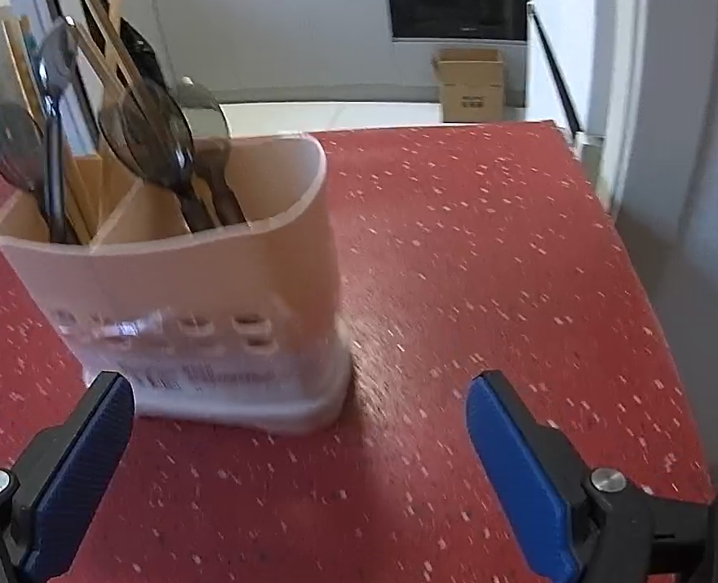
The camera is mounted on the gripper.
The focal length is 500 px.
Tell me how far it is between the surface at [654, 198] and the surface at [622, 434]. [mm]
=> Looks like 248 millimetres.
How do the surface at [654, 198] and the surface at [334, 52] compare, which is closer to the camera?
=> Looks like the surface at [654, 198].
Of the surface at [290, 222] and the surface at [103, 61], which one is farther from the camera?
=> The surface at [103, 61] sits farther back.
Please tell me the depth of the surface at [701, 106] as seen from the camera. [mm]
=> About 316 millimetres.
